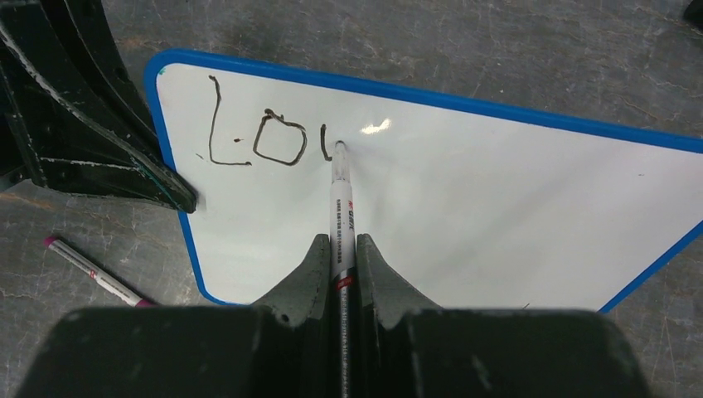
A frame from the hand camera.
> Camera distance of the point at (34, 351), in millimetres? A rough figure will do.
Looks like 316 mm.
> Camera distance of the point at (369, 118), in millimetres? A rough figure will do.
Looks like 170 mm.
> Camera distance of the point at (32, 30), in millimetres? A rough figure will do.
Looks like 157 mm.
